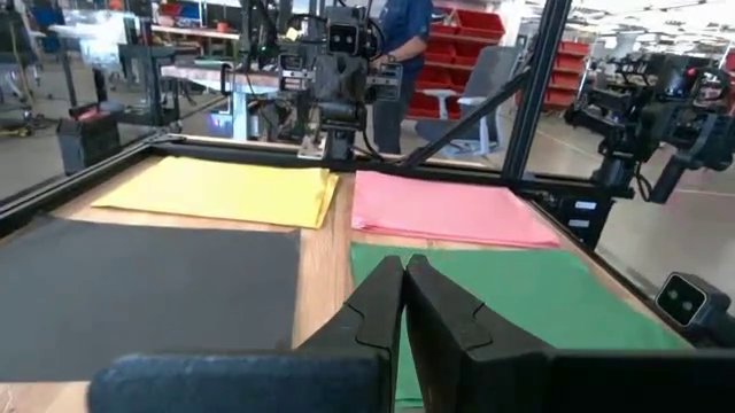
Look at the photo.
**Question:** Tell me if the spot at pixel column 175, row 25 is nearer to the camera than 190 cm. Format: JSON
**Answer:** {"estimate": false}

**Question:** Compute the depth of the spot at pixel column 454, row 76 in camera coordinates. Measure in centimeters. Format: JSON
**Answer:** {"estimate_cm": 390.8}

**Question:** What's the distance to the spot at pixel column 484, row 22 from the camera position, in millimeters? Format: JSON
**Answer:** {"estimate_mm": 3755}

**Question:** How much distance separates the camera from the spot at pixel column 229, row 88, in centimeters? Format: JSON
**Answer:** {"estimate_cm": 218.6}

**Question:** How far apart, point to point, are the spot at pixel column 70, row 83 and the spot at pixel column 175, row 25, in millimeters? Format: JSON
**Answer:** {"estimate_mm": 1194}

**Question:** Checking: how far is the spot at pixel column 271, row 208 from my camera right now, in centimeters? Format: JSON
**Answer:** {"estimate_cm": 55.1}

